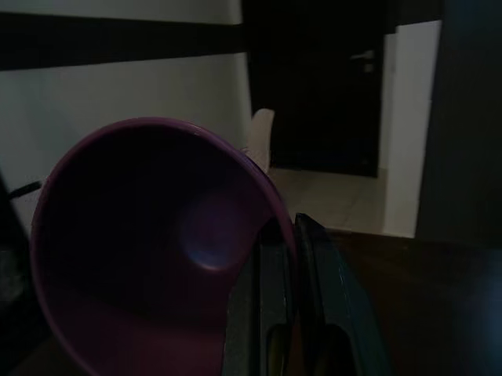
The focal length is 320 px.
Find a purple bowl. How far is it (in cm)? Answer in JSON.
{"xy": [152, 211], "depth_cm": 13.7}
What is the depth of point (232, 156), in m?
0.088
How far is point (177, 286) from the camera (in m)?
0.141
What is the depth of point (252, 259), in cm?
8.2
